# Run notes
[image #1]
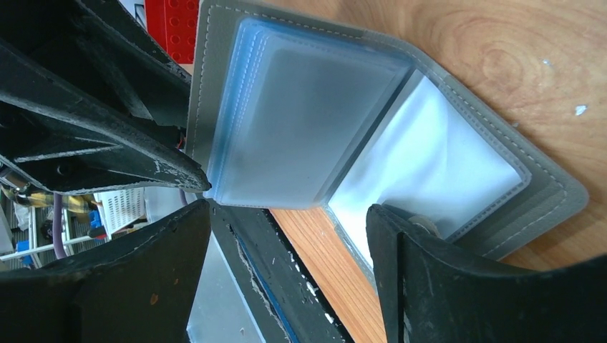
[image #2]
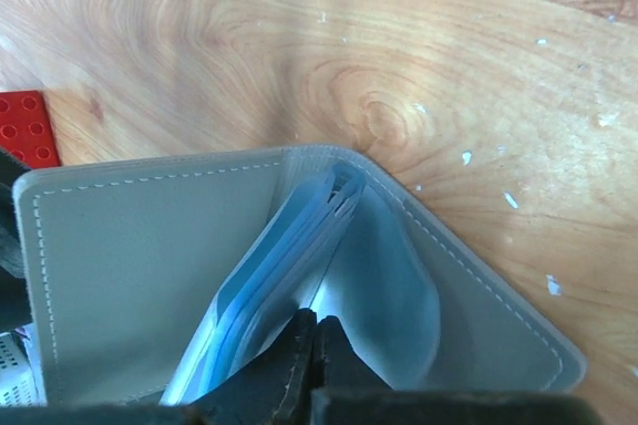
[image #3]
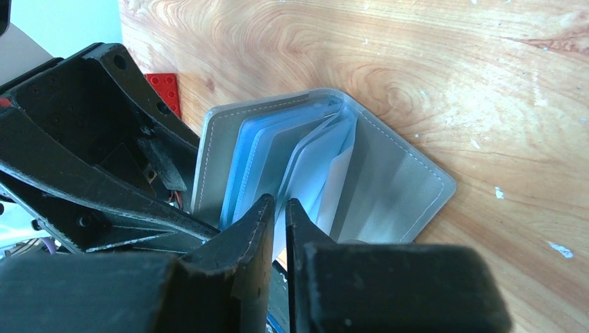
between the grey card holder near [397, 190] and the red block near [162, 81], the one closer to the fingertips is the grey card holder.
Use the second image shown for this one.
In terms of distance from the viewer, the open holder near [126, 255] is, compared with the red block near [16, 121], closer.
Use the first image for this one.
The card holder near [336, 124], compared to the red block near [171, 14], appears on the right side in the image.
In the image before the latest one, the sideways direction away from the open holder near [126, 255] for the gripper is right.
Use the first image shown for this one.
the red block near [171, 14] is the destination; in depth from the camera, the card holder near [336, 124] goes farther
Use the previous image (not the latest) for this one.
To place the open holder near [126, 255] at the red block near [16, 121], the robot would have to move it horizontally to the left in the image.
